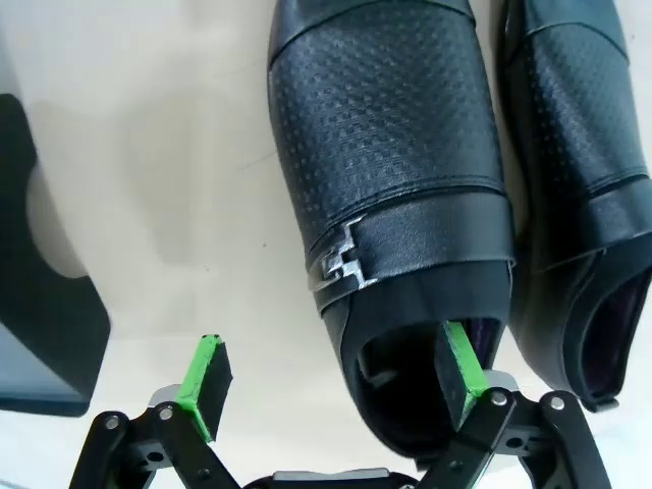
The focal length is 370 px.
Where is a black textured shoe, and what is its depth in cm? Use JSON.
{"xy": [381, 114], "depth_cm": 11.5}
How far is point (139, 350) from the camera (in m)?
0.234
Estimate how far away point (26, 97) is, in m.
0.143
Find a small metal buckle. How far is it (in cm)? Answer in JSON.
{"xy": [333, 265], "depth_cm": 12.5}
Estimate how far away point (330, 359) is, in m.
0.249
